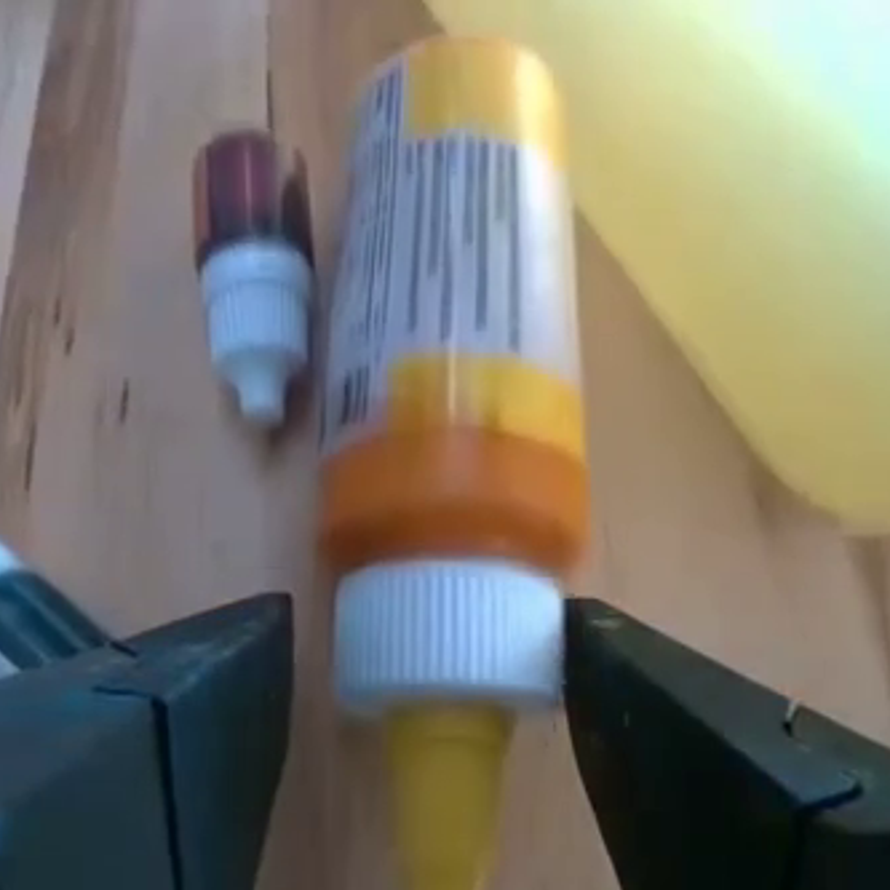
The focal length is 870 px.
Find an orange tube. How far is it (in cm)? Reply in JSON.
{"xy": [455, 469], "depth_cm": 9.6}
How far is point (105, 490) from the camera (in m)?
0.131
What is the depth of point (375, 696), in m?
0.096
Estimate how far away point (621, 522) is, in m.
0.131
